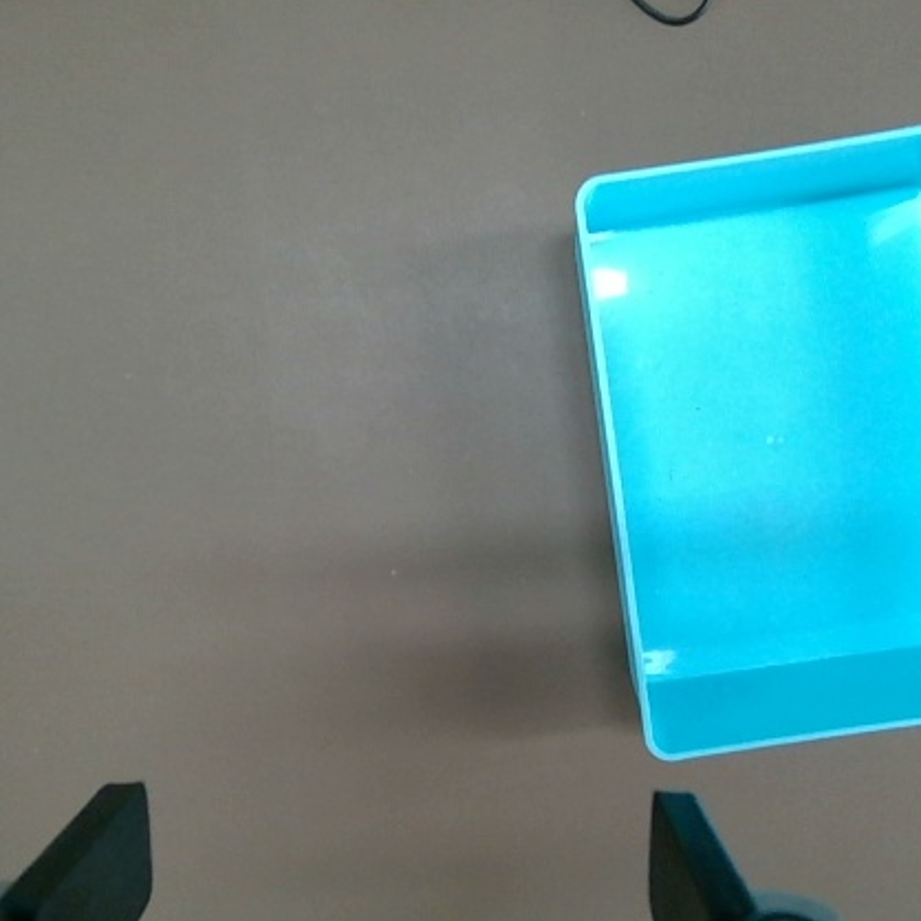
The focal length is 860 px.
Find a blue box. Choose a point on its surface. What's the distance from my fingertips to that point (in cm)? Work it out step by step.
Where the fingertips would meet: at (407, 811), depth ≈ 16.4 cm
Blue box: at (822, 320), depth ≈ 54.5 cm
Ahead = object depth - fingertip depth = 54.5 - 16.4 = 38.1 cm
Right of the fingertips ≈ 24.1 cm
Down from the fingertips ≈ -17.6 cm
Distance = √(ahead² + right² + down²) = √(38.1² + 24.1² + (-17.6)²) = 48.4 cm
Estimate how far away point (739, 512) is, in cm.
56.1
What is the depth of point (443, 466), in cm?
56.2
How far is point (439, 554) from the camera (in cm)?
56.9
